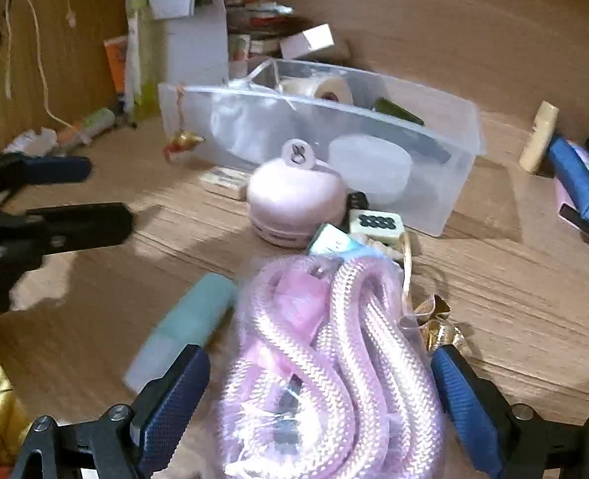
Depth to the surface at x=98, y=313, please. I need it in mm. about 143 millimeters
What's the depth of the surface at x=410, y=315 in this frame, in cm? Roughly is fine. about 11 centimeters
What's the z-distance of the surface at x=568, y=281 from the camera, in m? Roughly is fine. about 0.17 meters
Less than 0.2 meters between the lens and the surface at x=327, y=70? no
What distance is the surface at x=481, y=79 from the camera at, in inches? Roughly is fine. about 12 inches
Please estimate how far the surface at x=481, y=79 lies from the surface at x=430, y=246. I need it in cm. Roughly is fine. about 30 centimeters
